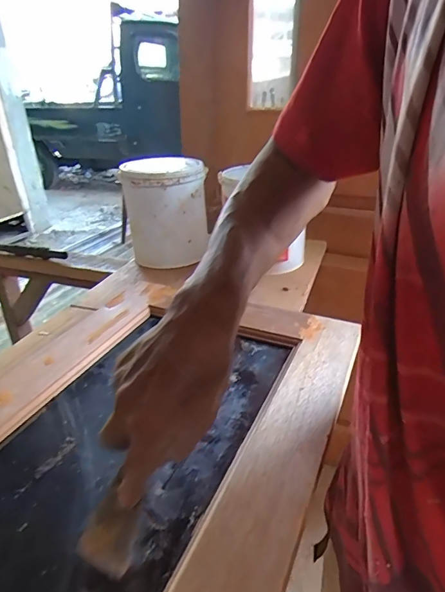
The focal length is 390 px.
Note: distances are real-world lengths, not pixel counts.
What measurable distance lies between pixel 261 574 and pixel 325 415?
0.18m

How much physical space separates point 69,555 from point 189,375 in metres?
0.18

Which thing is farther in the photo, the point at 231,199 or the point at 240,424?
the point at 240,424

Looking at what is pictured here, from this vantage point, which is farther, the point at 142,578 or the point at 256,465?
the point at 256,465

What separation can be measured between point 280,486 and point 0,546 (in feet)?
0.79

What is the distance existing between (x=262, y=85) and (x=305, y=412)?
96.0 centimetres

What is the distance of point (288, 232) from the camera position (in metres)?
0.36

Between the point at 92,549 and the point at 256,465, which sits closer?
the point at 92,549

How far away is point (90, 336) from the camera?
574 mm

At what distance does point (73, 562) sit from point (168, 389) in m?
0.17

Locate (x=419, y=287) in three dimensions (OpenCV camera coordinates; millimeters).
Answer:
(113, -5, 225)

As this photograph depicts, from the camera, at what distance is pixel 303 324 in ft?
1.88

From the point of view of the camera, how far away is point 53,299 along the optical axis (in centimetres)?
212.0

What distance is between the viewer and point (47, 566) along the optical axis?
310 millimetres

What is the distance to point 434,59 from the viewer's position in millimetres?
196

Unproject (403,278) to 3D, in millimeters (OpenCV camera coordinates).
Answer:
(106, -10, 230)

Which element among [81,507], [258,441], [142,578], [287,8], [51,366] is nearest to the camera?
[142,578]

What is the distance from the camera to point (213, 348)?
11.43 inches

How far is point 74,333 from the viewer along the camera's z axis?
578mm

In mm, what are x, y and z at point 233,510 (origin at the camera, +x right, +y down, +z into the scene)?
(9, 181, 330)

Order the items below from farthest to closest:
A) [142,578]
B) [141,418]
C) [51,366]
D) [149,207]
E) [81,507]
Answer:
[149,207], [51,366], [81,507], [142,578], [141,418]

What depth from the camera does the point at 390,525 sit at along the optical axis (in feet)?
0.92

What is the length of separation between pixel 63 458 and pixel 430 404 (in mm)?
348
